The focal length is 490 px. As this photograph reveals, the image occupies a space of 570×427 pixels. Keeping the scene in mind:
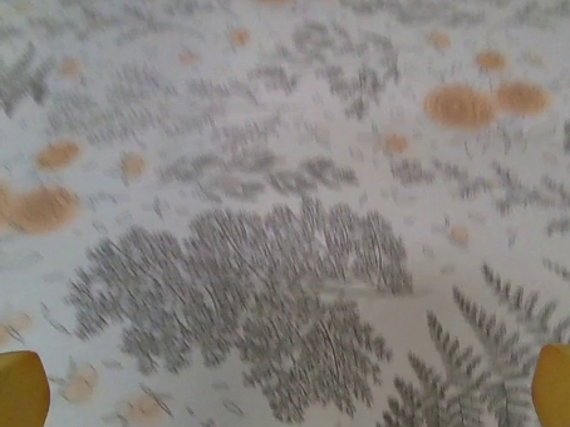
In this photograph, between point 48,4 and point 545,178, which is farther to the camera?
point 48,4

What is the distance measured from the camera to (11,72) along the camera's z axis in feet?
1.05

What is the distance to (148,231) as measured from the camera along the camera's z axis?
0.799 ft

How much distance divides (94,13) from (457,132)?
27.9 cm

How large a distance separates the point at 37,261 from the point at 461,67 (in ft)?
0.90

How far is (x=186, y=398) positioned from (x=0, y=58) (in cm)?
27.5

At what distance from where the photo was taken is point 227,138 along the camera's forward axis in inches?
11.04

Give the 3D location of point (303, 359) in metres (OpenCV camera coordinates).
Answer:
(0.007, 0.060, 0.204)

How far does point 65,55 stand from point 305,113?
0.574ft

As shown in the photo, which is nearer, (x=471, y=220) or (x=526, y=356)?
(x=526, y=356)

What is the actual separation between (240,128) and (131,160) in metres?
0.06

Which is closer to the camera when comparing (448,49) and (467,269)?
(467,269)

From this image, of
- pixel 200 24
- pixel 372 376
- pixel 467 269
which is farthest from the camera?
pixel 200 24

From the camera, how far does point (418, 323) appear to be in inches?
8.38

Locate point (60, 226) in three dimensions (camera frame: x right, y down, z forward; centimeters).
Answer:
(-11.3, 0.6, 24.6)

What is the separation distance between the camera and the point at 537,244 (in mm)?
235

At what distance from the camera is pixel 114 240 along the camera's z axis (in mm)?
241

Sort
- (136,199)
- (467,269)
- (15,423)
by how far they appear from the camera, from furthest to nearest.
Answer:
(136,199)
(467,269)
(15,423)

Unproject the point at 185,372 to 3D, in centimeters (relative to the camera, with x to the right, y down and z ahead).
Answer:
(-4.1, 6.4, 20.2)

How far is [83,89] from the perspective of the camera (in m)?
0.31

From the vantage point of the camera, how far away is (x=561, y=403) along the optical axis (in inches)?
3.46

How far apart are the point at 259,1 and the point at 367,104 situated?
13.9 centimetres

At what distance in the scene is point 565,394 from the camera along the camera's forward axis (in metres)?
0.09
